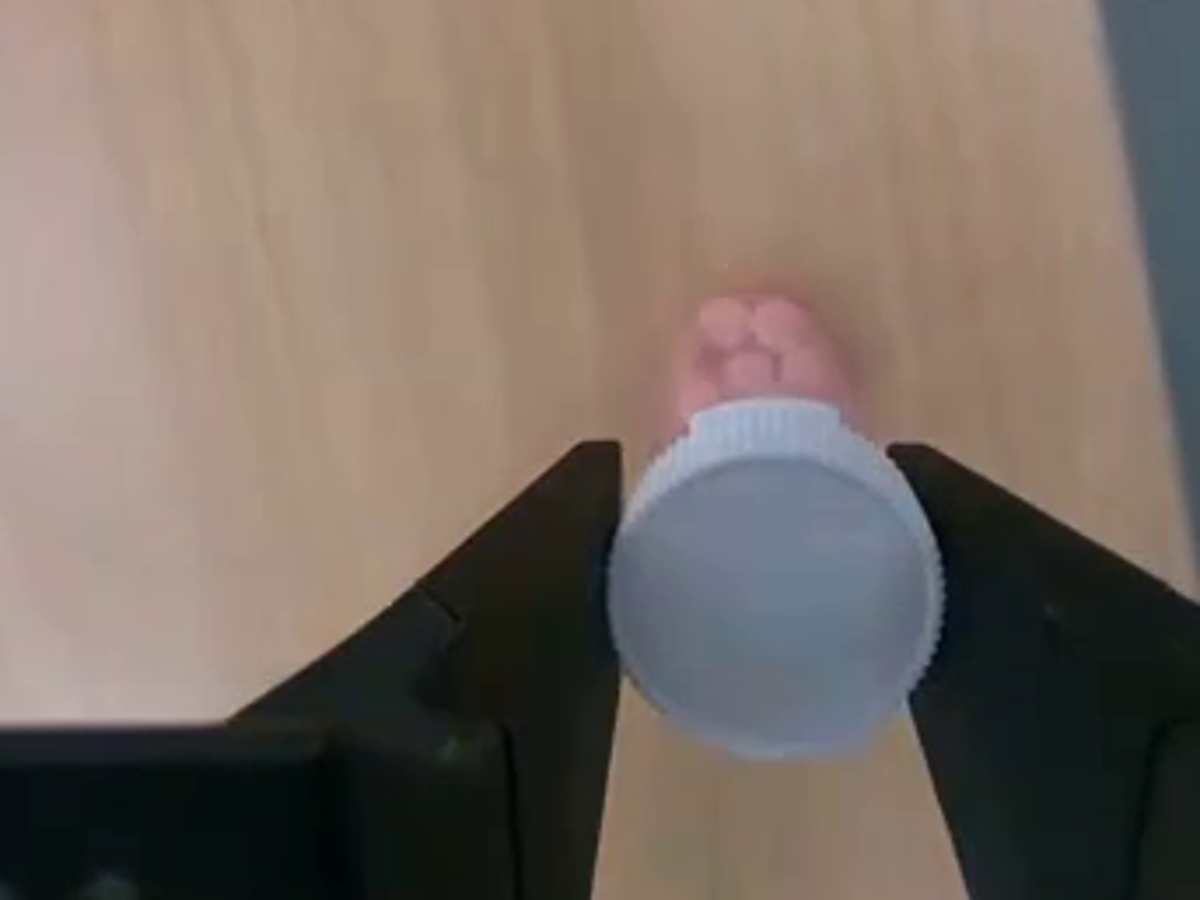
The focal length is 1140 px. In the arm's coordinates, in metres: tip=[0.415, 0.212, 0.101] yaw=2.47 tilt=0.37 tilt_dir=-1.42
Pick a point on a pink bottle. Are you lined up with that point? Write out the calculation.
Pink bottle: at (774, 572)
Spot straight below the gripper: (758, 494)
Gap right in the picture ≈ 0.007 m
Gap up in the picture ≈ 0.001 m
Picture right, in the arm's axes = (cos(yaw), sin(yaw)) = (cos(2.47), sin(2.47)) = (-0.783, 0.622)
Picture up, in the arm's axes = (-sin(yaw), cos(yaw)) = (-0.622, -0.783)
Move = gap right * picture right + gap up * picture up = 0.007 * (-0.783, 0.622) + 0.001 * (-0.622, -0.783) = (-0.006, 0.004) m
Goal = tip + move = (0.415, 0.212) + (-0.006, 0.004) = (0.409, 0.216) m
Length of the move = sqrt((-0.006)^2 + 0.004^2) = 0.007 m
Lined up (within 0.02 m)? 0.007 < 0.02, so yes
